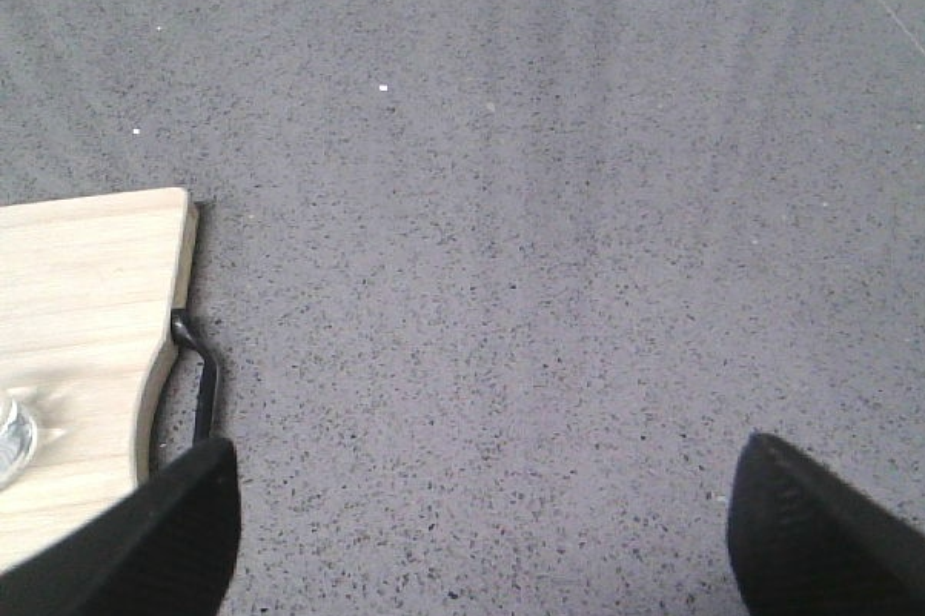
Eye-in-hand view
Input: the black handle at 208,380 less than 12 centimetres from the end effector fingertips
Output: no
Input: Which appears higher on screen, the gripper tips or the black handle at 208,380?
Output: the black handle at 208,380
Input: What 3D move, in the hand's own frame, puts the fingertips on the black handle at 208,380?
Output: left: 12.9 centimetres / down: 9.0 centimetres / forward: 21.0 centimetres
